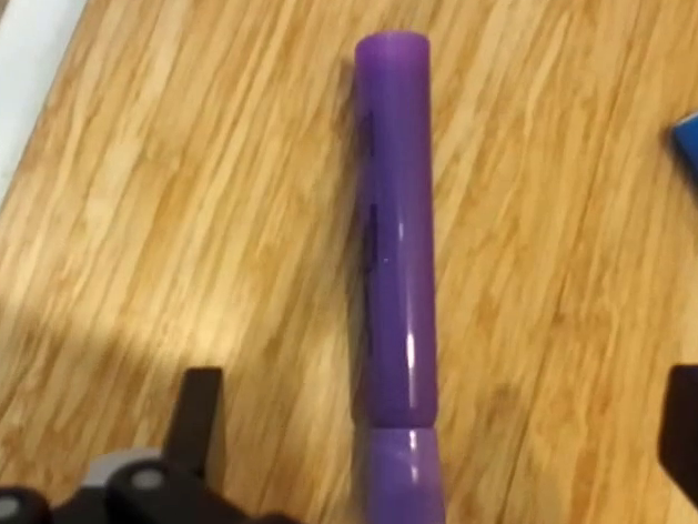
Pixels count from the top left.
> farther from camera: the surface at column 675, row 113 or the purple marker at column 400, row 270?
surface at column 675, row 113
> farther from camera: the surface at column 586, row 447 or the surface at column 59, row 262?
surface at column 586, row 447
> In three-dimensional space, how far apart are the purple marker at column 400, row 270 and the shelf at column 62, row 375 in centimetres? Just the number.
8.0
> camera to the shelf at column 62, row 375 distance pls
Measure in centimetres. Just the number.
17.8
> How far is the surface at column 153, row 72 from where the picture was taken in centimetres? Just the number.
19.4
